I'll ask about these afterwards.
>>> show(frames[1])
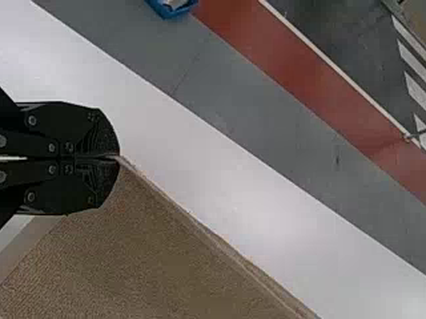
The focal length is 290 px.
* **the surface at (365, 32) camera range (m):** 3.91
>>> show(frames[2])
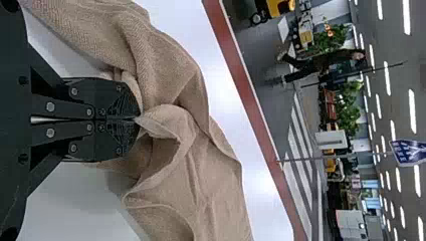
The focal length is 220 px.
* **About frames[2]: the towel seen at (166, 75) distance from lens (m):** 0.32
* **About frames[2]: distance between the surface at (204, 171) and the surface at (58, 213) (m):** 0.23
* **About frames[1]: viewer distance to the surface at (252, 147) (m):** 1.64
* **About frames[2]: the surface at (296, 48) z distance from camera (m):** 8.17
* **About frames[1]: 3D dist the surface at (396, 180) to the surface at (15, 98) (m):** 2.86
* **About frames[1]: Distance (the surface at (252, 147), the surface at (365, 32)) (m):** 3.40
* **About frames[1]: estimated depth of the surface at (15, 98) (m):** 0.29
